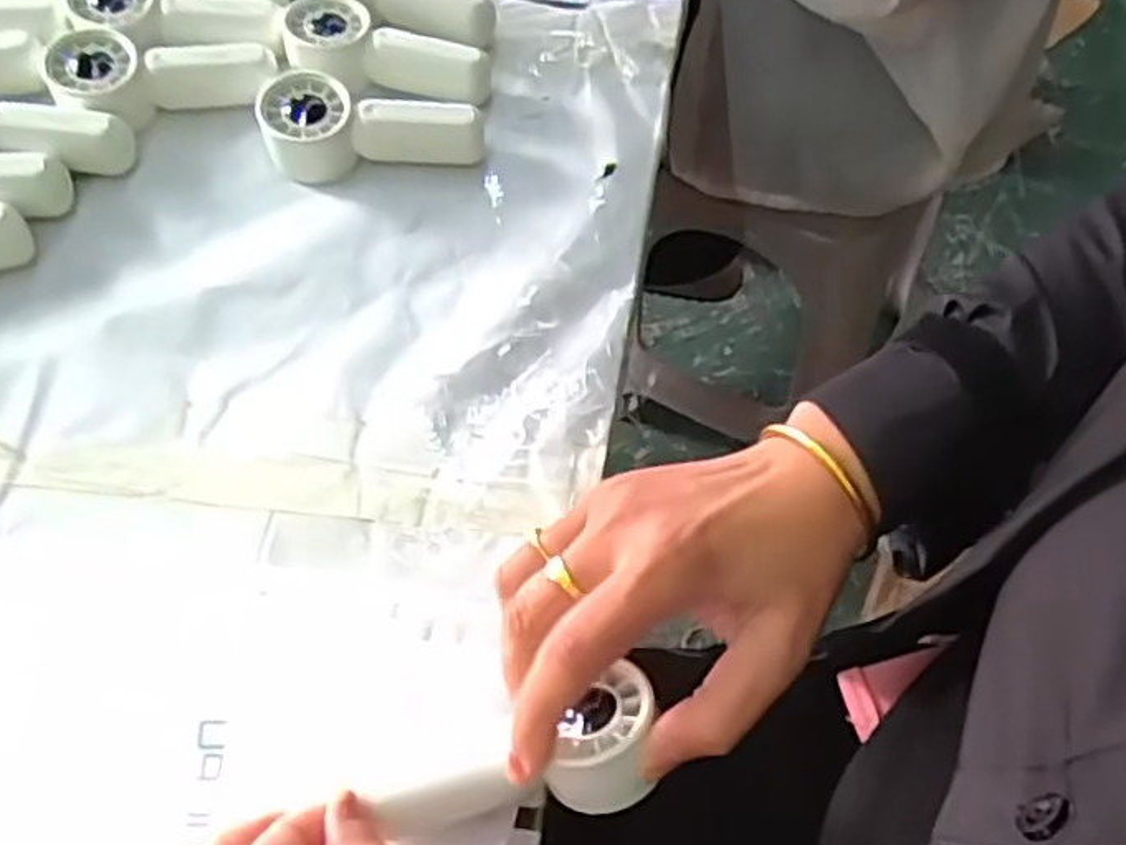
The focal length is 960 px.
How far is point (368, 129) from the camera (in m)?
0.485
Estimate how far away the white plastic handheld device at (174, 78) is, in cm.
50.9
